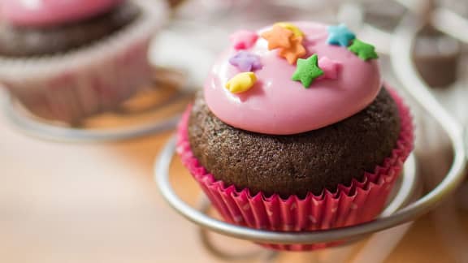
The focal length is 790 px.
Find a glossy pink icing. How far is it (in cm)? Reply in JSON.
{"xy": [290, 95], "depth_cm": 23.1}
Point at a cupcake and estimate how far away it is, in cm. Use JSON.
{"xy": [296, 131], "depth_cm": 23.2}
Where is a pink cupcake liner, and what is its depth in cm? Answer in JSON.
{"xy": [307, 207], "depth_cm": 23.9}
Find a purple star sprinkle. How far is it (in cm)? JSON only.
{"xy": [246, 62], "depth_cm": 23.9}
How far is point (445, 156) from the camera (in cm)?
30.2
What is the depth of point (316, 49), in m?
0.243
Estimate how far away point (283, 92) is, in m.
0.232
